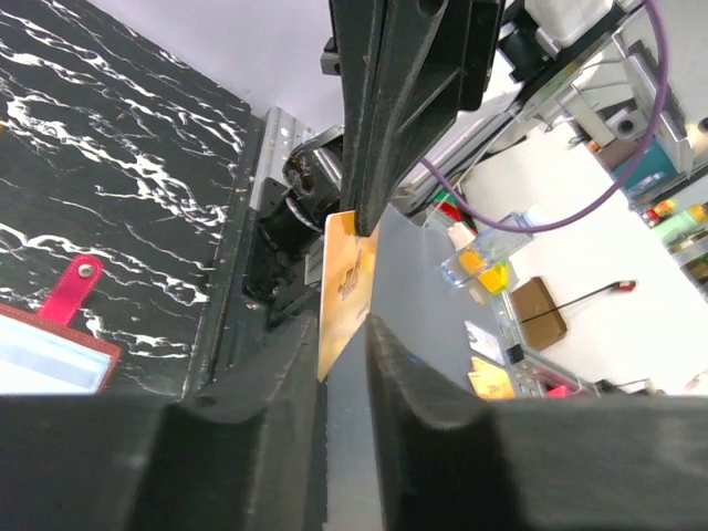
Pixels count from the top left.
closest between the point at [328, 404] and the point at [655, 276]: The point at [328, 404]
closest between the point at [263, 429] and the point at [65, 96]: The point at [263, 429]
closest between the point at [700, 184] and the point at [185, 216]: The point at [185, 216]
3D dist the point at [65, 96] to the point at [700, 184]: 292 cm
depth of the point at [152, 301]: 37 cm
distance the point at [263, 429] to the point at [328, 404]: 36 cm
